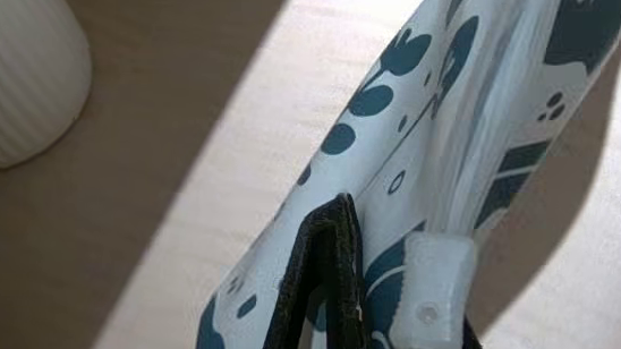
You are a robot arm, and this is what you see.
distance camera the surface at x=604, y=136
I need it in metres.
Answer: 0.302 metres from the camera.
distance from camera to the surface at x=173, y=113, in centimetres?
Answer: 33.0 centimetres, roughly.
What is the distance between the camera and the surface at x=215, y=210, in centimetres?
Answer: Estimated at 30.7 centimetres.
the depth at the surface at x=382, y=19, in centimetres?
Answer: About 33.9 centimetres from the camera.
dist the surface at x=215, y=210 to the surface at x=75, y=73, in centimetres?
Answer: Around 8.7 centimetres.
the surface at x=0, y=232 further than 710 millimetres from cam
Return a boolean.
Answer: false
